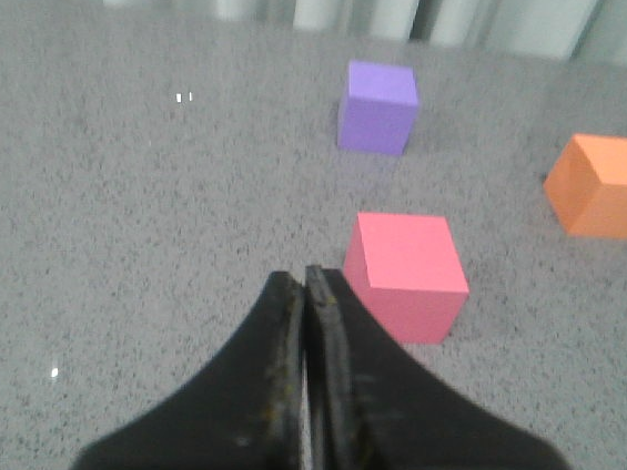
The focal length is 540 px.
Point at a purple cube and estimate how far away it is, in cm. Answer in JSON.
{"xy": [380, 106], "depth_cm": 46.6}
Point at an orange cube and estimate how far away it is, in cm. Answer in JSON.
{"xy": [602, 184], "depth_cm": 41.4}
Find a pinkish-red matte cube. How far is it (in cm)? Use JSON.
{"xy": [404, 273], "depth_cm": 32.3}
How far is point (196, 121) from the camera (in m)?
0.50
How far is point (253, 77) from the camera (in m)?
0.57
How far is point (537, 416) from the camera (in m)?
0.33
